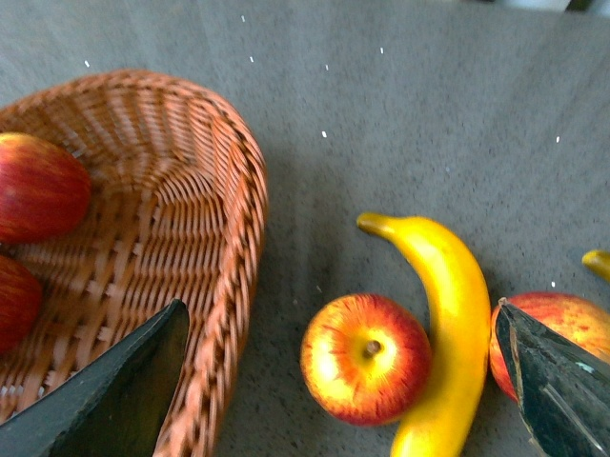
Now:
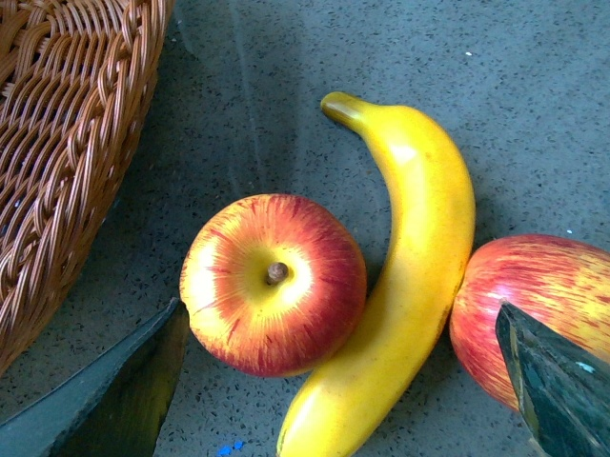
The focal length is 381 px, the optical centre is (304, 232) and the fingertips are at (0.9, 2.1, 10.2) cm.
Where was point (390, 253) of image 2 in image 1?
[434, 322]
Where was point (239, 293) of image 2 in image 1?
[354, 365]
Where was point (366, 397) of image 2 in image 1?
[448, 429]
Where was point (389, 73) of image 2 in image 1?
[397, 192]
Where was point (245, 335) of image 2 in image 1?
[364, 393]
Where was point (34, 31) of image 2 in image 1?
[148, 205]
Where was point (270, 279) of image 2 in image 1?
[368, 353]
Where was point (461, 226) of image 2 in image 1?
[479, 294]
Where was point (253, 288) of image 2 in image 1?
[360, 361]
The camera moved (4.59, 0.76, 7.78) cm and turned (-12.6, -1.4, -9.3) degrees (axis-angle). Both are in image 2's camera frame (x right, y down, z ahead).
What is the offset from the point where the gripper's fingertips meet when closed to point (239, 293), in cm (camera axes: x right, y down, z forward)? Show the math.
Same point in image 1: (354, 365)
Lens distortion: small
Without the rotation = (354, 365) rotated by (12.6, 1.4, 9.3) degrees = (346, 284)
Parallax in x = 346 - 239 = 107 px
Pixels from centre = 346 - 304 = 42 px
Depth = (focal length * move right - pixels from centre * move ahead) / parallax = (381 * 4.59 - 42 * 7.78) / 107 = (1748.79 - 326.76) / 107 = 1422.03 / 107 = 13.3 cm
Right of the camera = (x - centre x) * depth / focal length = (239 - 304) * 13.3 / 381 = -2.3 cm
Down from the camera = (y - centre y) * depth / focal length = (293 - 232) * 13.3 / 381 = 2.1 cm
From the fingertips = (right, down, depth) - fingertips = (-2.3, 2.1, 13.3) - (0.9, 2.1, 10.2) = (-3.2, 0.0, 3.1) cm
Between the fingers? no
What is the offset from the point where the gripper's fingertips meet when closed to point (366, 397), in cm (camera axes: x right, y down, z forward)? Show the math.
Same point in image 1: (448, 429)
Lens distortion: small
Without the rotation = (448, 429) rotated by (12.6, 1.4, 9.3) degrees = (421, 353)
Parallax in x = 421 - 366 = 55 px
Pixels from centre = 421 - 304 = 117 px
Depth = (focal length * move right - pixels from centre * move ahead) / parallax = (381 * 4.59 - 117 * 7.78) / 55 = (1748.79 - 910.26) / 55 = 838.53 / 55 = 15.2 cm
Right of the camera = (x - centre x) * depth / focal length = (366 - 304) * 15.2 / 381 = 2.5 cm
Down from the camera = (y - centre y) * depth / focal length = (397 - 232) * 15.2 / 381 = 6.6 cm
From the fingertips = (right, down, depth) - fingertips = (2.5, 6.6, 15.2) - (0.9, 2.1, 10.2) = (1.6, 4.5, 5.0) cm
Between the fingers? no
